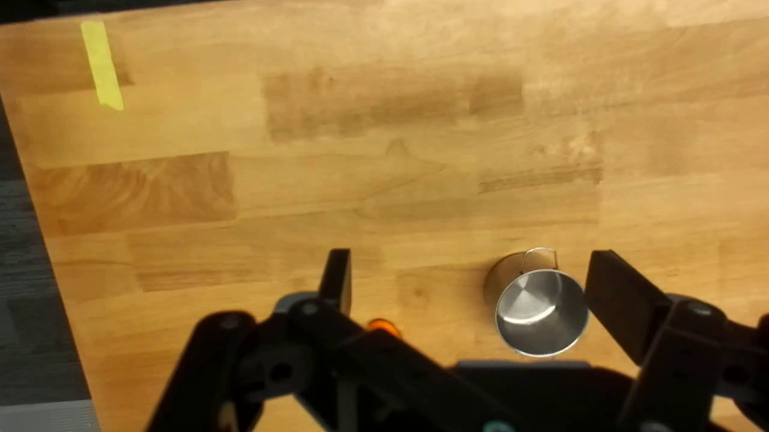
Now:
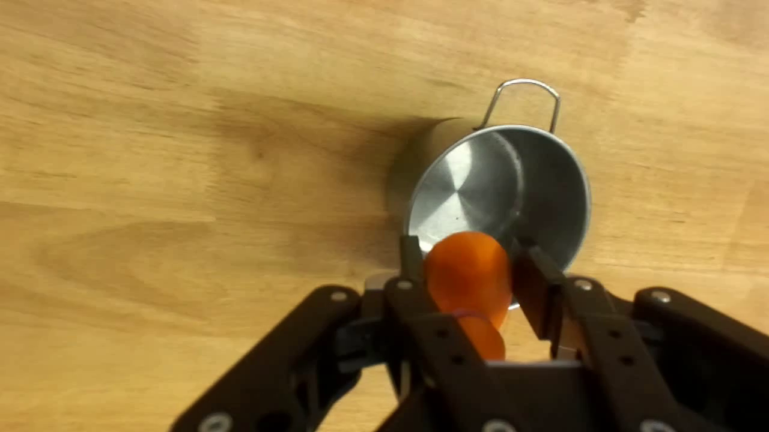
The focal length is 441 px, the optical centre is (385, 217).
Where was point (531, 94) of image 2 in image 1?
[551, 232]
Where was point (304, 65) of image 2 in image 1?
[431, 249]
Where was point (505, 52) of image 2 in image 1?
[530, 217]
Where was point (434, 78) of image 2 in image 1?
[496, 238]
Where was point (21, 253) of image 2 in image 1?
hidden
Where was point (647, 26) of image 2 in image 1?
[607, 183]
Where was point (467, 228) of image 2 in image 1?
[534, 308]
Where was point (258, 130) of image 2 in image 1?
[416, 283]
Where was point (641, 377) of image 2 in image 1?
on the gripper
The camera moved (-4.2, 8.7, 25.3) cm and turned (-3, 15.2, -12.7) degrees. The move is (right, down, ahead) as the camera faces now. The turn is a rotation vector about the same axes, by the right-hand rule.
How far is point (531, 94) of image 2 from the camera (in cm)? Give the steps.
In image 1: (551, 232)
Lens distortion: small
With the camera's turn undone = (551, 232) rotated by (3, -15.2, 12.7) degrees = (423, 230)
Shift in y = 230 - 94 = 136 px
Pixels from centre = 230 - 217 = 13 px
Depth = (focal length * move down - pixels from centre * move ahead) / shift = (441 * 8.7 - 13 * 25.3) / 136 = (3836.7 - 328.9) / 136 = 3507.8 / 136 = 25.8 cm
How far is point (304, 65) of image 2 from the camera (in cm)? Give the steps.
In image 1: (431, 249)
Lens distortion: small
With the camera's turn undone = (431, 249) rotated by (3, -15.2, 12.7) degrees = (308, 222)
Shift in y = 222 - 65 = 157 px
Pixels from centre = 222 - 217 = 5 px
Depth = (focal length * move down - pixels from centre * move ahead) / shift = (441 * 8.7 - 5 * 25.3) / 157 = (3836.7 - 126.5) / 157 = 3710.2 / 157 = 23.6 cm
